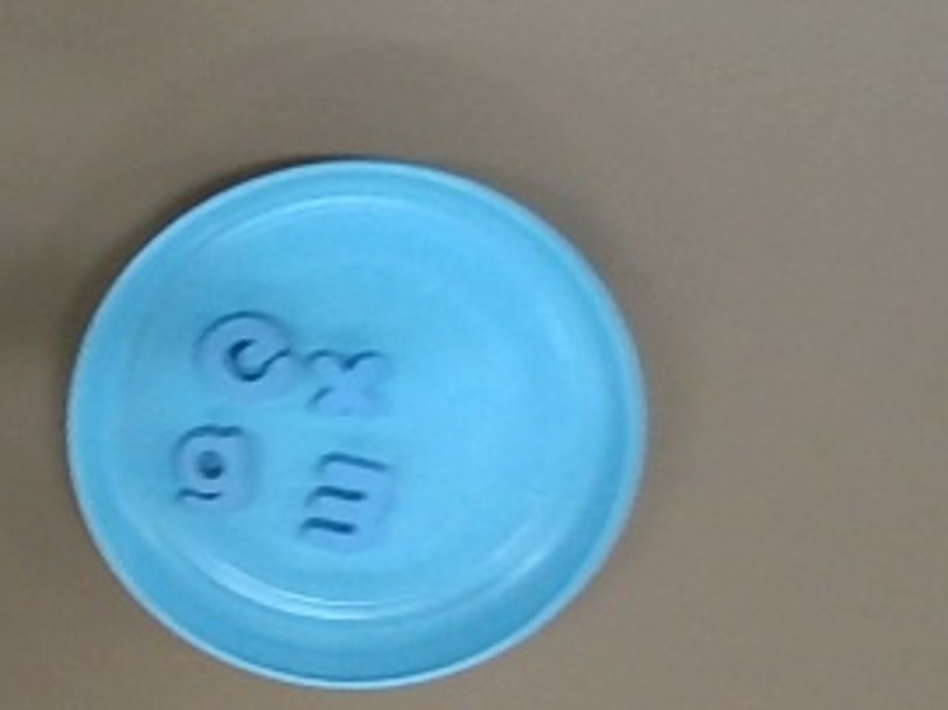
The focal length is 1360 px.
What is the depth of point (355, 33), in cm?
45.2
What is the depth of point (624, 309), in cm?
48.3
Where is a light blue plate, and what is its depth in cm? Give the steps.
Position in the image: (355, 417)
Opposite edges: (68, 424), (645, 424)
Size in the image = 645 - 68 = 577 px
Real size ≈ 19.9 cm
Depth = focal length * real size / size in the image = 1360 * 19.9 / 577 = 46.9 cm
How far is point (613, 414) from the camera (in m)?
0.475
